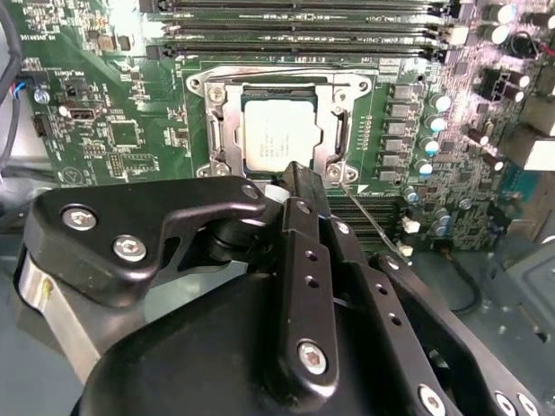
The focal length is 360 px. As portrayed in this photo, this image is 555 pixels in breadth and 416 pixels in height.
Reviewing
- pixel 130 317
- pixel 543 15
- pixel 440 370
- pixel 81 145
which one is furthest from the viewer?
pixel 81 145

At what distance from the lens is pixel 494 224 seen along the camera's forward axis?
24.9 centimetres

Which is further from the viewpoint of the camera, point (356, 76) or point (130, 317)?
point (356, 76)

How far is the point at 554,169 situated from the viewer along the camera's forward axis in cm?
19.7

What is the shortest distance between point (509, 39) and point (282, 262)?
0.619ft

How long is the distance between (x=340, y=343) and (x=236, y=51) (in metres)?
0.16

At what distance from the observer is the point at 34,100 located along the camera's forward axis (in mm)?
199

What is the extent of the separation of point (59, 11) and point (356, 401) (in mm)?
215

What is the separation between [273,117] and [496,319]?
0.18 metres

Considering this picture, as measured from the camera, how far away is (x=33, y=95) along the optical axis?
198 millimetres

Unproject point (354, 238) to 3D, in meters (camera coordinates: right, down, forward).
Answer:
(0.026, 0.010, 0.121)

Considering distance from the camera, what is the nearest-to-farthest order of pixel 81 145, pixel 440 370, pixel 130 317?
pixel 130 317
pixel 440 370
pixel 81 145

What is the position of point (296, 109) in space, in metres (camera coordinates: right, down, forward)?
(0.011, -0.055, 0.198)

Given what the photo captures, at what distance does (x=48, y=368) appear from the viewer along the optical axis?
0.18 meters

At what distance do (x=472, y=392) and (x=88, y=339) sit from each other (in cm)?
8.2

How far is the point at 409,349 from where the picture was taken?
0.07 meters

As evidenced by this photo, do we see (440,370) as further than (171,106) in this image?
No

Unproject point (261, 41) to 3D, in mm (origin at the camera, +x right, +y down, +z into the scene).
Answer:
(-8, -86, 184)

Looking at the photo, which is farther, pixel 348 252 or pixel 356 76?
pixel 356 76

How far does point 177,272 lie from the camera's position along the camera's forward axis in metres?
0.10

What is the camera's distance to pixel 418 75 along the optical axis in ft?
0.65

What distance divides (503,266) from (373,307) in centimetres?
17.7

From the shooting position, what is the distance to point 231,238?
107 mm
